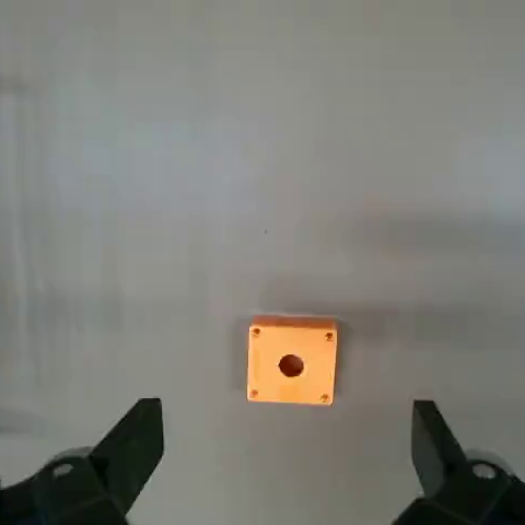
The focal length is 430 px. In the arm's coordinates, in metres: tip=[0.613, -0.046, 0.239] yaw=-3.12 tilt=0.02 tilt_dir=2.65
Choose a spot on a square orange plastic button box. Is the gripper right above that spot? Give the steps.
Square orange plastic button box: at (292, 350)
Spot straight below the gripper: (303, 287)
Gap right in the image: about -0.010 m
Gap up in the image: about -0.050 m
Image right, in the arm's axes = (cos(yaw), sin(yaw)) = (cos(-3.12), sin(-3.12)) = (-1.000, -0.022)
Image up, in the arm's axes = (-sin(yaw), cos(yaw)) = (0.022, -1.000)
Move = gap right * image right + gap up * image up = -0.010 * (-1.000, -0.022) + (-0.050) * (0.022, -1.000) = (0.009, 0.050) m
Target = tip + move = (0.613, -0.046) + (0.009, 0.050) = (0.622, 0.004) m
Distance to move = sqrt(0.009^2 + 0.050^2) = 0.051 m
Lined up (within 0.02 m)? 0.051 >= 0.02, so no
